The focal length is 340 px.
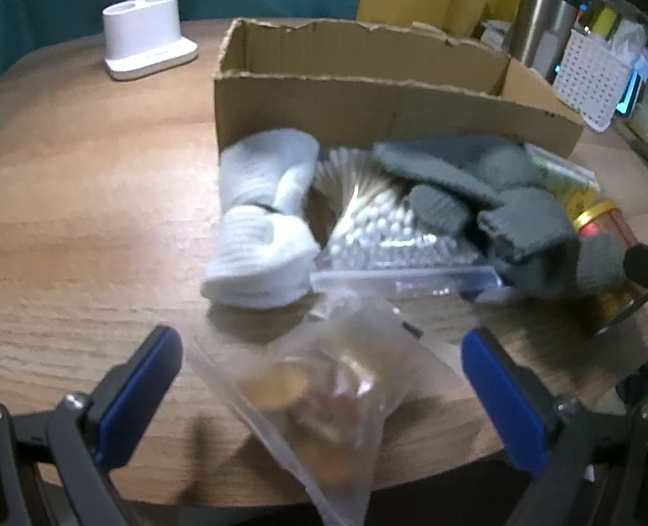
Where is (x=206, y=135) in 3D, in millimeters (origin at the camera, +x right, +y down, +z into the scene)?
(-84, -90, 220)

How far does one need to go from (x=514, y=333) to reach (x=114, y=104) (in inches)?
13.77

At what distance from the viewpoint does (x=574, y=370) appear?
14.3cm

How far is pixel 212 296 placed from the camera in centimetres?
13.8

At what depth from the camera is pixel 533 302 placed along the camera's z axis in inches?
6.55

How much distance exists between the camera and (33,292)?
131 millimetres

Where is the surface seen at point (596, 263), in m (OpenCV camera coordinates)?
(0.132, 0.003, 0.125)

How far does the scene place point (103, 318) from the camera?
13.4 cm

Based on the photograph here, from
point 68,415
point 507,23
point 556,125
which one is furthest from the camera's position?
point 507,23

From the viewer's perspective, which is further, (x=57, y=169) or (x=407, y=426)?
(x=57, y=169)

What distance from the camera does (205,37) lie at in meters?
0.353

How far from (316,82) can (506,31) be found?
0.550 metres

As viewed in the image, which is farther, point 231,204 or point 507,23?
point 507,23

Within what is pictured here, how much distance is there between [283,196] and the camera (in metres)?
0.148

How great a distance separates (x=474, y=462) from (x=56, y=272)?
0.225 metres

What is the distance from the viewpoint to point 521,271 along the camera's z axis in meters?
0.143

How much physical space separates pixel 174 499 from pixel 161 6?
1.368 feet

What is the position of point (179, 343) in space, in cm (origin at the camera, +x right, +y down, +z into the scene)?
(-5.1, 2.9, 11.0)

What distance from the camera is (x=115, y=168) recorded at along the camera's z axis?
0.191 m

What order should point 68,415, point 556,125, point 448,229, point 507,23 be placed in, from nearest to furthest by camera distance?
point 68,415 → point 448,229 → point 556,125 → point 507,23

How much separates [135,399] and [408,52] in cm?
30.0

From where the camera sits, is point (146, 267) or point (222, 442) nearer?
point (222, 442)

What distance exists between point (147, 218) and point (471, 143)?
190 millimetres
